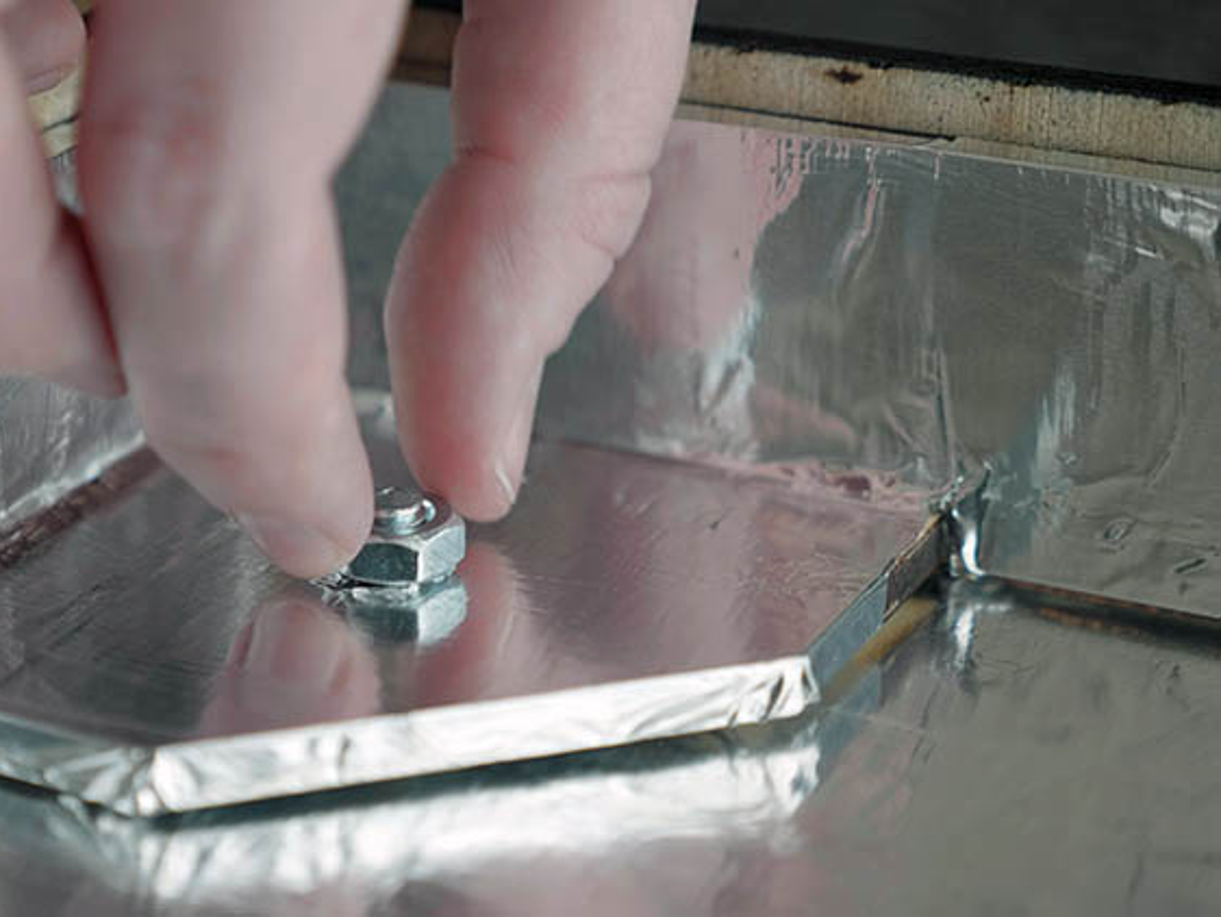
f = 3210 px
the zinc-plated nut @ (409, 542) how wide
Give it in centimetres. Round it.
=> About 1 cm.
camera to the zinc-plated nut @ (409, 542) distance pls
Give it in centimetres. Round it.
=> About 28 cm.
